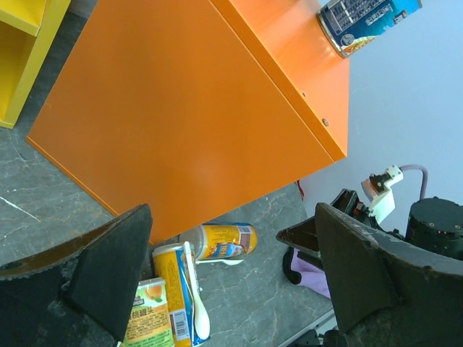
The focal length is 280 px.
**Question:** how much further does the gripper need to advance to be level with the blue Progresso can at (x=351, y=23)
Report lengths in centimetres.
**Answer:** Roughly 32.2 cm.

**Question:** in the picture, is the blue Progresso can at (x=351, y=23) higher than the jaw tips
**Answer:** Yes.

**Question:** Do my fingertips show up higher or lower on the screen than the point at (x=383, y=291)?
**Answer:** In the picture, the fingertips appear higher than the point at (x=383, y=291).

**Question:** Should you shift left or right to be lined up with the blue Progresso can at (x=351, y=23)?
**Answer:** Pretty sure it's right.

